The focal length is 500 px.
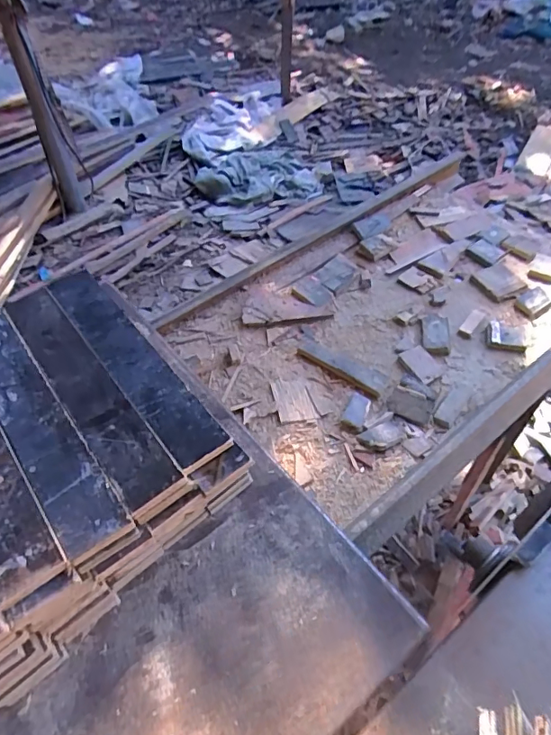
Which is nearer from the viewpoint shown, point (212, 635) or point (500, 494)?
point (212, 635)

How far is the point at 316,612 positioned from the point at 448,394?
1.322 ft

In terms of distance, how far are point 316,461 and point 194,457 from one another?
220mm

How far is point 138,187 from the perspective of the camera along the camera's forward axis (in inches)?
86.86

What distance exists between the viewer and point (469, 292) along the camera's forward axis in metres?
0.926

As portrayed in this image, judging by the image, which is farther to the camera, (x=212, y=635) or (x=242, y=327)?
(x=242, y=327)

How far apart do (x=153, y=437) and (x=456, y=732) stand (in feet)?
1.331

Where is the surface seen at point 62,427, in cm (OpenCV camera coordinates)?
(-23.4, 6.6, 55.3)

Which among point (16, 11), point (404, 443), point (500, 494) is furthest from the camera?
point (16, 11)

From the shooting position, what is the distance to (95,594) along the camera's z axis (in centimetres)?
50.5

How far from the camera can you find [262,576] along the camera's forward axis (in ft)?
1.817

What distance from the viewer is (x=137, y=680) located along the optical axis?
19.50 inches

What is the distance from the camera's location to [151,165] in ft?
7.476

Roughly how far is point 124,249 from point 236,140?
3.313 ft

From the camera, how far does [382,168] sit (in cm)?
250.4

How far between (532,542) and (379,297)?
0.506 m

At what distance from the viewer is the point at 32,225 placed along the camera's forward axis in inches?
74.12

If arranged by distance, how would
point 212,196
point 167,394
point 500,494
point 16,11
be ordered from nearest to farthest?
point 167,394, point 500,494, point 16,11, point 212,196

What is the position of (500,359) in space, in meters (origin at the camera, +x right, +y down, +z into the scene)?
(0.372, -0.013, 0.831)

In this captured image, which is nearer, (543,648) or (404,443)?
(543,648)

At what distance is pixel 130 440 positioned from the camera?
536 millimetres

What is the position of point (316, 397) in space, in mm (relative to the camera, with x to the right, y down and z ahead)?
(64, 47, 784)

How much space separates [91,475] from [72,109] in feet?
7.483
